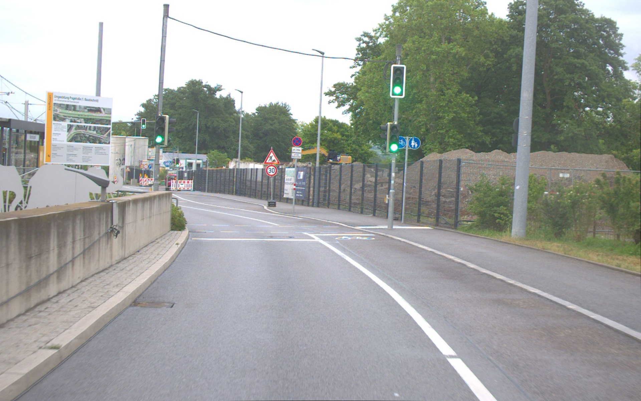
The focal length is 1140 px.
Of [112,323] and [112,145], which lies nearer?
[112,323]

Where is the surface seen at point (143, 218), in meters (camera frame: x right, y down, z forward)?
(-3.03, 0.38, 19.82)

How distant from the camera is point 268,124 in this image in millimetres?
57744

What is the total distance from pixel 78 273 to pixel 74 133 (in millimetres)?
36234

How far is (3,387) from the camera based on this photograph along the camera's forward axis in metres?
7.63

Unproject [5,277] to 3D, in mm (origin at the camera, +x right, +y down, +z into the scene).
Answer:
(-2706, 696, 9885)

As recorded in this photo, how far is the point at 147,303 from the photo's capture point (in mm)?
13542

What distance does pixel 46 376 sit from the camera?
327 inches

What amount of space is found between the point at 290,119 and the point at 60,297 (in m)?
45.7

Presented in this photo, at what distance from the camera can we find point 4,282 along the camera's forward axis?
9858 millimetres

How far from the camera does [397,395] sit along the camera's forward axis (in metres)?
8.21

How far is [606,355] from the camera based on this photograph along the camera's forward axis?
10.1 m

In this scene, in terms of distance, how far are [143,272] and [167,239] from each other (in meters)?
8.39

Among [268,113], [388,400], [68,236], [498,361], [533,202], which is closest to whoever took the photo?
[388,400]

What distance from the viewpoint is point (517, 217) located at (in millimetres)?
30480

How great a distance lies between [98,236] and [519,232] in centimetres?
1467

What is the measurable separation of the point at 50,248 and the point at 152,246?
969 centimetres

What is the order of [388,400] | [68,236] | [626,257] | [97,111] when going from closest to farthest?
[388,400] < [68,236] < [626,257] < [97,111]

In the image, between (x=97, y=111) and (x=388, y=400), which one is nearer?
(x=388, y=400)

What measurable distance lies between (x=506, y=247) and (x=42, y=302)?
50.3 feet

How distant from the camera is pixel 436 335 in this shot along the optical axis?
36.9ft

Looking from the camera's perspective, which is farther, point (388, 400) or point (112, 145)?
point (112, 145)

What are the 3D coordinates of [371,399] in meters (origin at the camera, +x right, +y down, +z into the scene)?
(0.37, 1.40, 7.95)
